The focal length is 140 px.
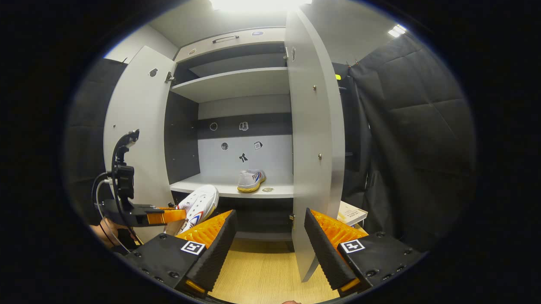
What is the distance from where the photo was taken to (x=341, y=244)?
6.1 centimetres

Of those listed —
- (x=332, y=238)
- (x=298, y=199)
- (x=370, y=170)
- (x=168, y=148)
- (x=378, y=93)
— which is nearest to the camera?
(x=332, y=238)

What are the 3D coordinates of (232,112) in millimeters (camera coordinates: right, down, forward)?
(-187, -223, 637)

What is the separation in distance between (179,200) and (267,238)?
0.385 m

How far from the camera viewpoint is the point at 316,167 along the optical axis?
0.165 m

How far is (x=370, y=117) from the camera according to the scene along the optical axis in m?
0.759

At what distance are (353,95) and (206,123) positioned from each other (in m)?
1.081

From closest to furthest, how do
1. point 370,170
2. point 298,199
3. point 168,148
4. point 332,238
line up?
point 332,238 < point 298,199 < point 168,148 < point 370,170

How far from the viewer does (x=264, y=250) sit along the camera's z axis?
1.377 feet

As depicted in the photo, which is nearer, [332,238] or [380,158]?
[332,238]

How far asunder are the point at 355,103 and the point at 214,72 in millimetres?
1009

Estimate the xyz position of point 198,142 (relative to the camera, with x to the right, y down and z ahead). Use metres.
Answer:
(-0.378, -0.061, 0.652)

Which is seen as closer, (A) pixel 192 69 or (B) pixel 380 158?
(A) pixel 192 69

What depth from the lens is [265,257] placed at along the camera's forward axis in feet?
1.240

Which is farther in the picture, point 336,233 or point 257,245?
point 257,245

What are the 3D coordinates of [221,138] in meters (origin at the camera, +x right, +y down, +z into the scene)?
(-0.245, -0.078, 0.648)

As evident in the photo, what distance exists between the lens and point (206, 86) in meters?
0.447

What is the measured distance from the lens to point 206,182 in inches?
19.46

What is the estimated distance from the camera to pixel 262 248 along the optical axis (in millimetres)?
435

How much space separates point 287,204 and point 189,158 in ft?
1.778

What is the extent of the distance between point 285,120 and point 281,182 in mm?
329

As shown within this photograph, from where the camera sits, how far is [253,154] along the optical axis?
0.648m

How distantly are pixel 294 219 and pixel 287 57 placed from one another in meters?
0.558
